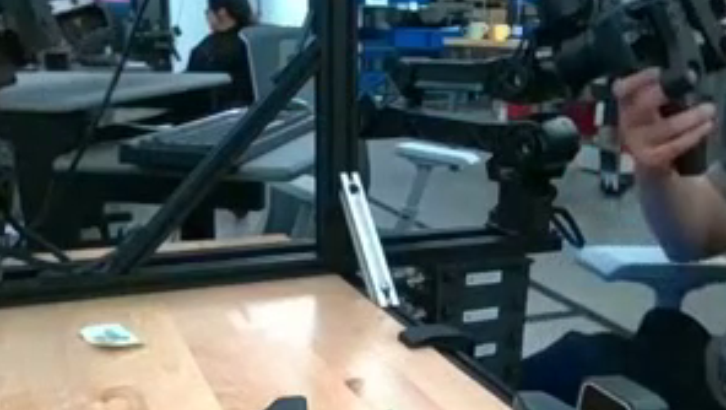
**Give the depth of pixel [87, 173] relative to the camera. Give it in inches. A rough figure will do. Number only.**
42

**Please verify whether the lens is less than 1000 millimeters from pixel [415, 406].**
yes

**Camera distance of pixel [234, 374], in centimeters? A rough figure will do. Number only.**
58

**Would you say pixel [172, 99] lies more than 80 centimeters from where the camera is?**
yes

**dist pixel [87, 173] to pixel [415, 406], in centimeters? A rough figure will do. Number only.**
70

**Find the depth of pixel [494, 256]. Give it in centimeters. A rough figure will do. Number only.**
89

